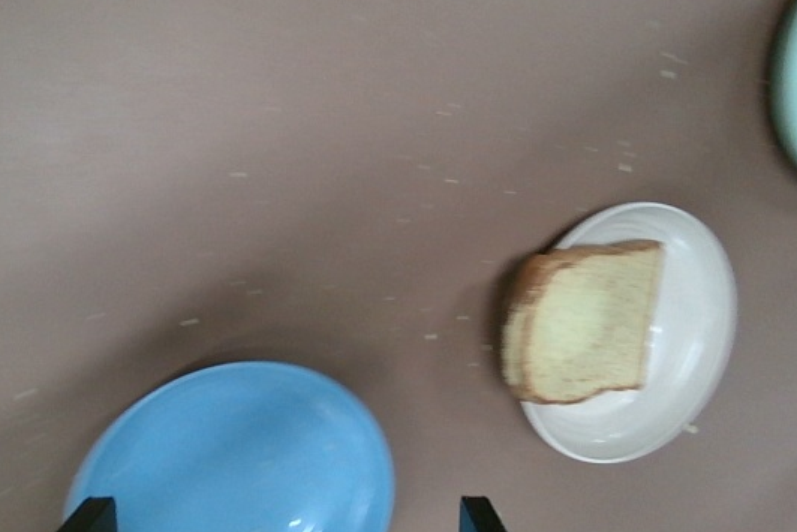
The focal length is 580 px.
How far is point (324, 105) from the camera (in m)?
0.357
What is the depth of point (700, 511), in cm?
51.6
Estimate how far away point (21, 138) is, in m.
0.310
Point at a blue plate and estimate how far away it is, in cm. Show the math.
Location: (247, 471)
Edge pixels: (68, 502), (391, 502)
Span in pixels = 391 - 68 = 323 px
True span ≈ 20.5 cm
Depth = focal length × true span / span in pixels = 580 × 20.5 / 323 = 36.8 cm
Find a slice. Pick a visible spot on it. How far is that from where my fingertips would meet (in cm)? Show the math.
Where the fingertips would meet: pixel (290, 509), depth ≈ 16.4 cm
Slice: pixel (583, 298), depth ≈ 39.0 cm
Forward = object depth - fingertip depth = 39.0 - 16.4 = 22.6 cm
Right of the fingertips ≈ 18.3 cm
Down from the fingertips ≈ -5.6 cm
Distance = √(forward² + right² + down²) = √(22.6² + 18.3² + (-5.6)²) = 29.6 cm
